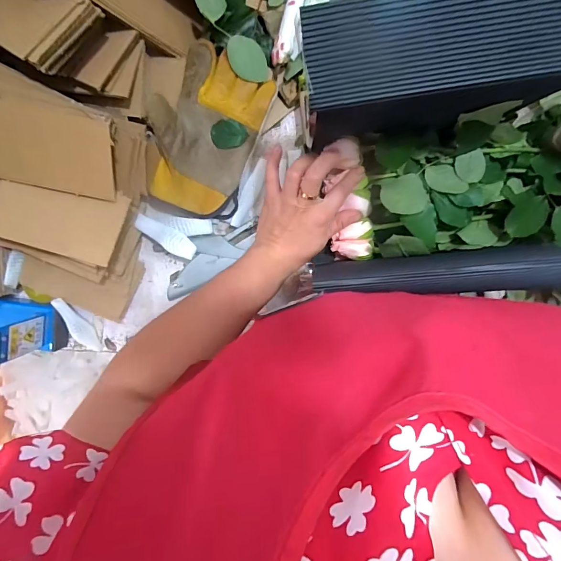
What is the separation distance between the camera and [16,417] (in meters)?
1.01

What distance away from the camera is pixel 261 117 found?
0.45 m

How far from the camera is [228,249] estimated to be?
47.6 centimetres

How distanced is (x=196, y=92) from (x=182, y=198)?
0.403ft

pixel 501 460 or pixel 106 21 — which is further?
pixel 106 21

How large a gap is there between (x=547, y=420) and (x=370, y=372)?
0.07 m

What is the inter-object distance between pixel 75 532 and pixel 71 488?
0.115 feet

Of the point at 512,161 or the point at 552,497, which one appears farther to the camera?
the point at 512,161

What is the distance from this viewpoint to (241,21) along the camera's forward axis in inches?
16.73

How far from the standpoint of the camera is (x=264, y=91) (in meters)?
0.44

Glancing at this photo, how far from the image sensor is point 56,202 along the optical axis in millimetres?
406

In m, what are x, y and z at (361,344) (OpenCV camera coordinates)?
(0.037, 0.029, 0.170)

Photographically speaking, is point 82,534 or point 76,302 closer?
point 82,534

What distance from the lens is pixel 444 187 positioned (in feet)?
1.35

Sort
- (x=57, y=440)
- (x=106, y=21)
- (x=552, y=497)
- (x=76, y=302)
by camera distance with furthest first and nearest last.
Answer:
(x=76, y=302) → (x=106, y=21) → (x=57, y=440) → (x=552, y=497)

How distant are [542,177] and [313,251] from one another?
25.9 centimetres

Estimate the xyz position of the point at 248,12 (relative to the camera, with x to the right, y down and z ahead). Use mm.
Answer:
(-37, -305, 424)

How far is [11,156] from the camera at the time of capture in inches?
15.46

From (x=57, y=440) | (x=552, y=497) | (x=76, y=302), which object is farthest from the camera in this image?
(x=76, y=302)

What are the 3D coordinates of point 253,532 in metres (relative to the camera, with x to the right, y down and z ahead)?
(-0.010, 0.087, 0.129)

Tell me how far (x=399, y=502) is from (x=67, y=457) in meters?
0.16

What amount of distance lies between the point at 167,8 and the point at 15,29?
0.523ft

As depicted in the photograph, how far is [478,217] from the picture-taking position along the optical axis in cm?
43.1
